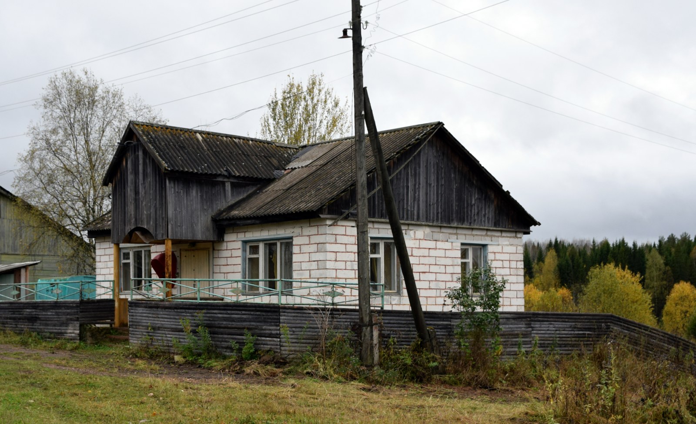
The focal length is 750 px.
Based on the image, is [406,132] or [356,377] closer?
[356,377]

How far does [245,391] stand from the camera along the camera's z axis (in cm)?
1218

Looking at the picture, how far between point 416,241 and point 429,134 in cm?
304

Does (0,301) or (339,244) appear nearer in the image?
(339,244)

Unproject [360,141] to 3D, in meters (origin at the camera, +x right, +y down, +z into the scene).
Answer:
(0.24, -1.39, 14.72)

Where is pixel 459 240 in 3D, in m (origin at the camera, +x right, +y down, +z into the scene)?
(3.21, 0.83, 21.55)

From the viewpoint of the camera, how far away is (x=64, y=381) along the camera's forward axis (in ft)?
42.3

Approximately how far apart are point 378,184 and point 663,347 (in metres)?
8.65

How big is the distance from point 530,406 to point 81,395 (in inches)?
269

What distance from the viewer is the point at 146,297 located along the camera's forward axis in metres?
21.2

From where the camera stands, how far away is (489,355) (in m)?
15.4

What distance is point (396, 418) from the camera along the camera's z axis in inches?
401

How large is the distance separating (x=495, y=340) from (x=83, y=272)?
29124 millimetres

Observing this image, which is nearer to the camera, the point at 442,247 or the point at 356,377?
the point at 356,377

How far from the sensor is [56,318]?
2098 centimetres

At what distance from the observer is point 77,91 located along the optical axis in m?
37.0

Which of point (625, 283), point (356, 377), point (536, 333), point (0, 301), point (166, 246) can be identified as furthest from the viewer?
point (625, 283)

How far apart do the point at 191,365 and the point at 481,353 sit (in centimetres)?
619

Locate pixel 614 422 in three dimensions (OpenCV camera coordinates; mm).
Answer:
(3584, 2829, 10070)

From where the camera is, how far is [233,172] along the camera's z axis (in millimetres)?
21891

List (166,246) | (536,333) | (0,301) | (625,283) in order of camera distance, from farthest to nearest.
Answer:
(625,283) → (0,301) → (166,246) → (536,333)

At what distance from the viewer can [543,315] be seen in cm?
1739

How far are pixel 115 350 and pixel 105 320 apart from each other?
2821 millimetres
